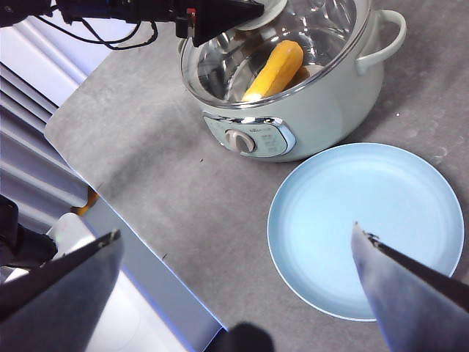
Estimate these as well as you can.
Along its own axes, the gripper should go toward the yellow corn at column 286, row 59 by 6.1 cm right and 5.7 cm up.
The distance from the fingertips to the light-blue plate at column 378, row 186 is 30.1 cm.
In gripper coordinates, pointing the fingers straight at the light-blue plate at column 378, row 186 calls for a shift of 16.2 cm right and 8.1 cm down.
